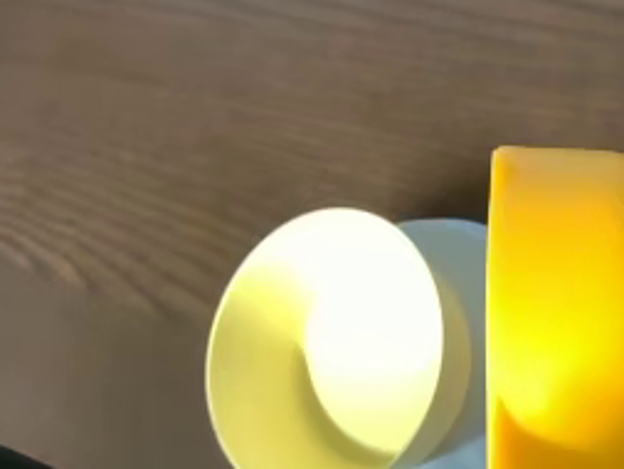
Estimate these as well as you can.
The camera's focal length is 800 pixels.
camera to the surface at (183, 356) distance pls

48.7 centimetres

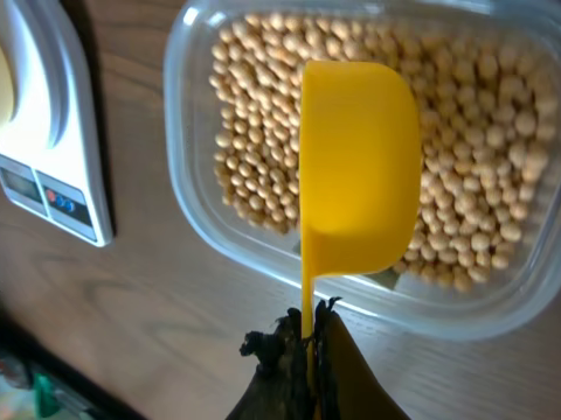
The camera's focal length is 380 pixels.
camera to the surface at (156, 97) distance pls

27.0 centimetres

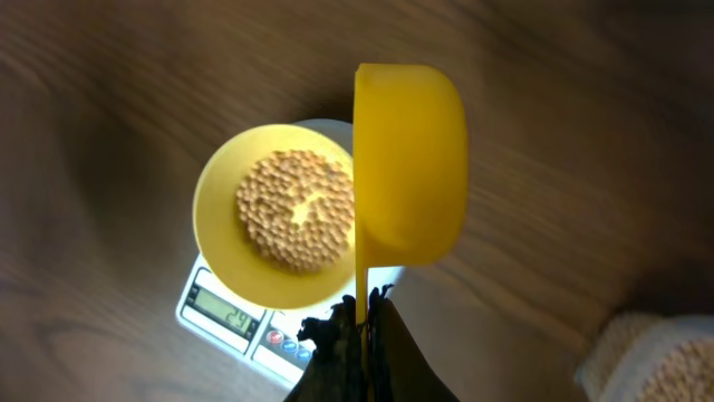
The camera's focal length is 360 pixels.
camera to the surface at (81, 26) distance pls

32.1 centimetres

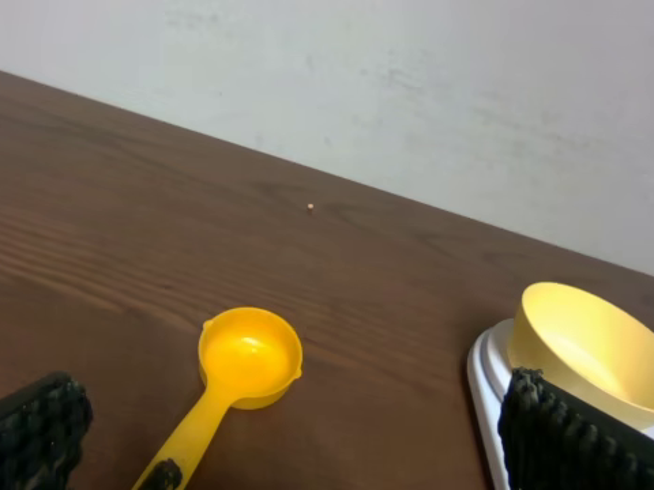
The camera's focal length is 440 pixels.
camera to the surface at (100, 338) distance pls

27.0 centimetres

